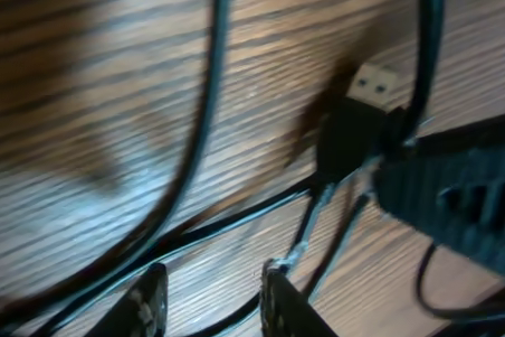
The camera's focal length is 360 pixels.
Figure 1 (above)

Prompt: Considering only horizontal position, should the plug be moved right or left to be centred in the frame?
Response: left

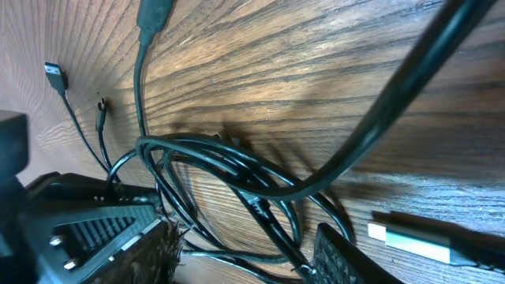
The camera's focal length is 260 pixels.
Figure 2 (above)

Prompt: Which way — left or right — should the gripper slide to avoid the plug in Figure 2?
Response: right

